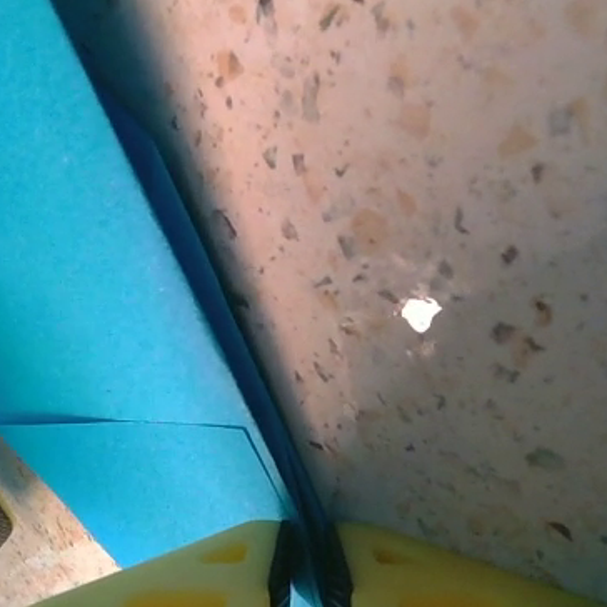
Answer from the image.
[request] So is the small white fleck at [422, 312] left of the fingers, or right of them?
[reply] Right
